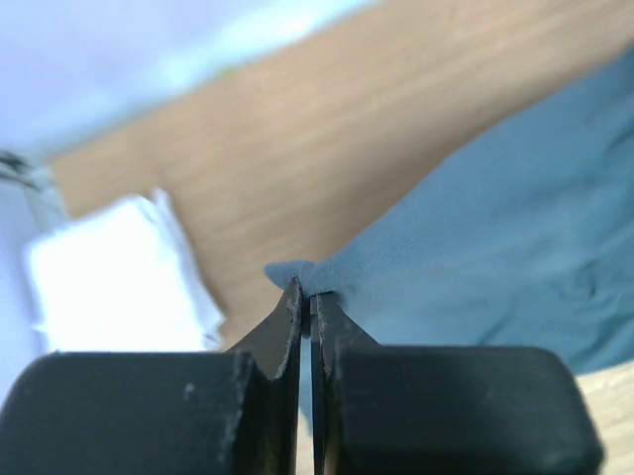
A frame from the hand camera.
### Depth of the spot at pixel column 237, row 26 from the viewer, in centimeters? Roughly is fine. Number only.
43

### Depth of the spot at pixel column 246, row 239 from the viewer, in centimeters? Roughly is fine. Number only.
44

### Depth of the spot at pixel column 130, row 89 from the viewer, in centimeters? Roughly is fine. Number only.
46

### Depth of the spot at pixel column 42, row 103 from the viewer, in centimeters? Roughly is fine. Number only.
43

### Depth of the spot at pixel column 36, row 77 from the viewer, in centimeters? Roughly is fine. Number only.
38

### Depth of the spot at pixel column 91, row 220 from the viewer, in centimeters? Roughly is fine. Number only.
42

